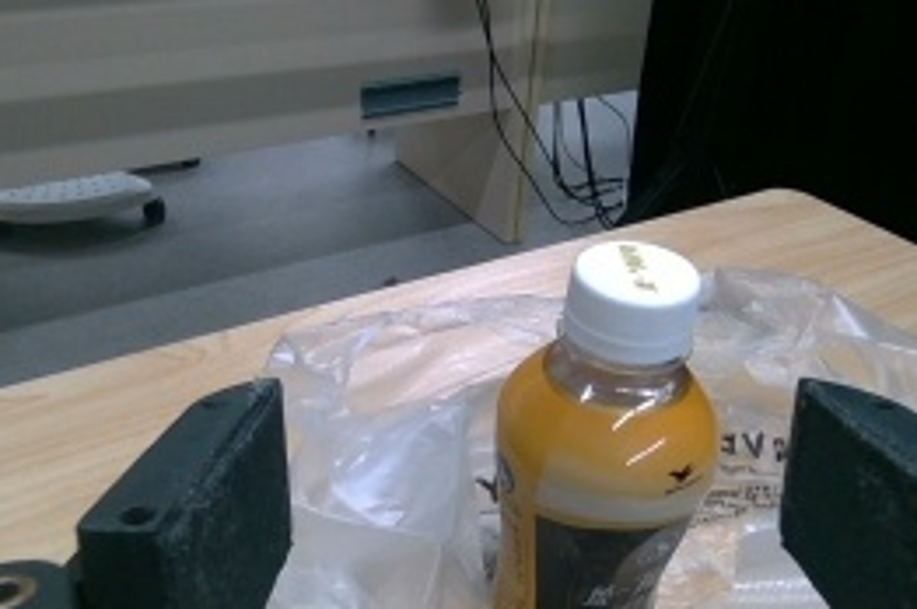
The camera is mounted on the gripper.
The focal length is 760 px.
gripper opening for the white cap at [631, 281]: 0.03 metres
